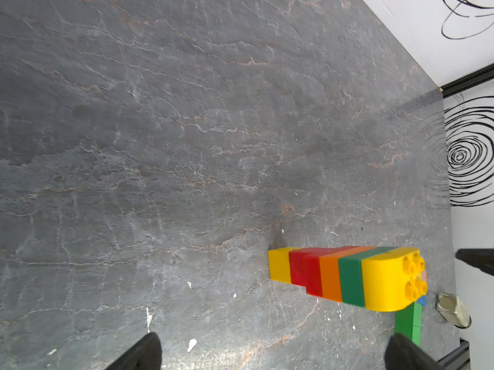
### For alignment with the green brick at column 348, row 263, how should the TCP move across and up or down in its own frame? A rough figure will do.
5 centimetres to the right and 2 centimetres down

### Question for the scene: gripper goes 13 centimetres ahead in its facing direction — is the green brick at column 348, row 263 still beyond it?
No

